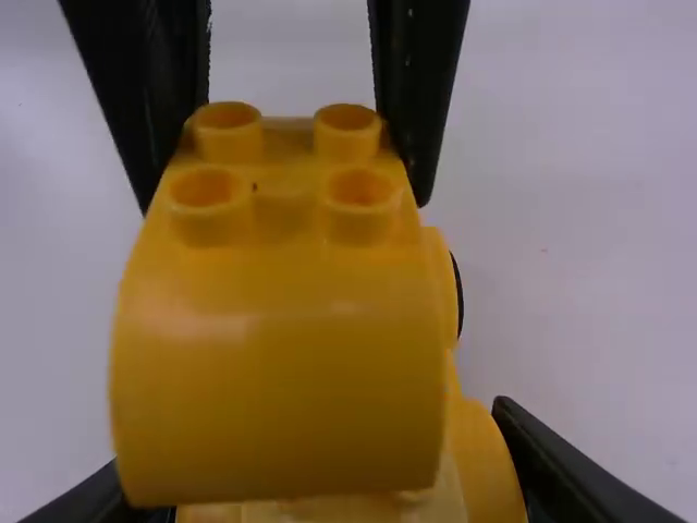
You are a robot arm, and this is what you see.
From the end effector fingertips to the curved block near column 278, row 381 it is 5.7 centimeters.
